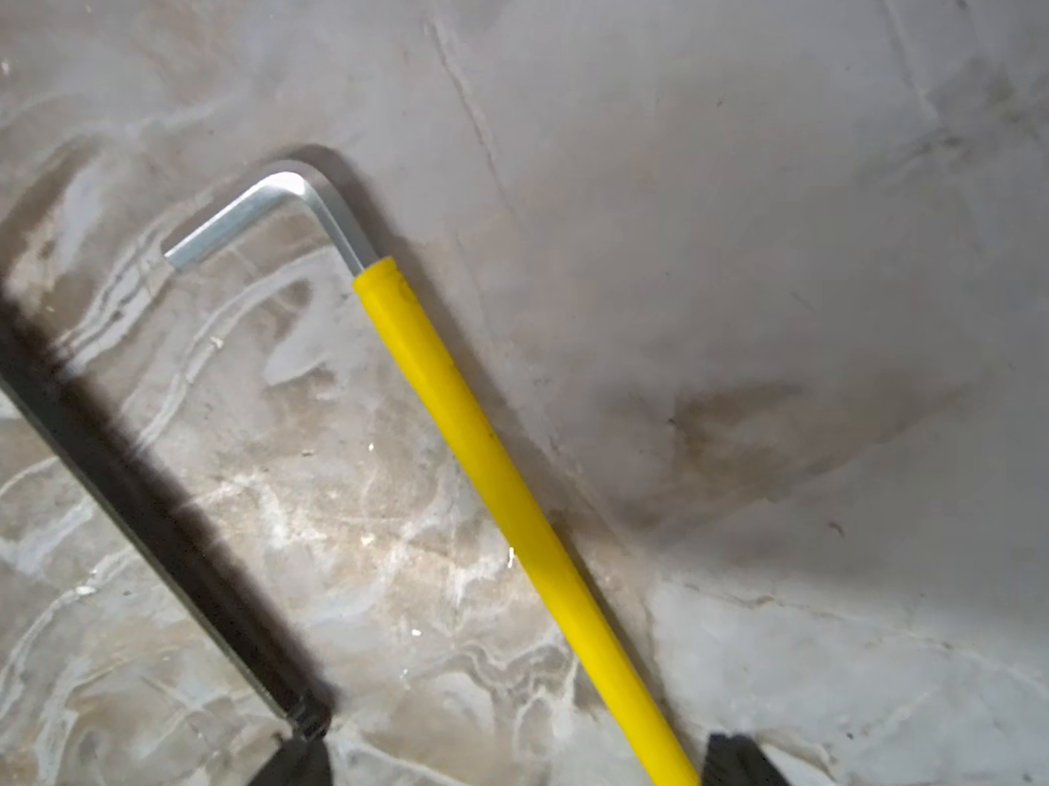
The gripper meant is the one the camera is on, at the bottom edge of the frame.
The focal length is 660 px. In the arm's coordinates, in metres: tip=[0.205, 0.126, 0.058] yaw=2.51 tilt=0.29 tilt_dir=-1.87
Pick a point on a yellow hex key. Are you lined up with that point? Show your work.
Yellow hex key: at (510, 502)
Spot straight below the gripper: (545, 610)
Offset right in the picture ≈ -0.007 m
Offset up in the picture ≈ 0.022 m
Picture right, in the arm's axes = (cos(yaw), sin(yaw)) = (cos(2.51), sin(2.51)) = (-0.807, 0.590)
Picture up, in the arm's axes = (-sin(yaw), cos(yaw)) = (-0.590, -0.807)
Move = offset right × picture right + offset up × picture up = -0.007 × (-0.807, 0.590) + 0.022 × (-0.590, -0.807) = (-0.007, -0.022) m
Target = tip + move = (0.205, 0.126) + (-0.007, -0.022) = (0.198, 0.104) m
Distance to move = √((-0.007)² + (-0.022)²) = 0.023 m
Lined up (within 0.02 m)? 0.023 ≥ 0.02, so no
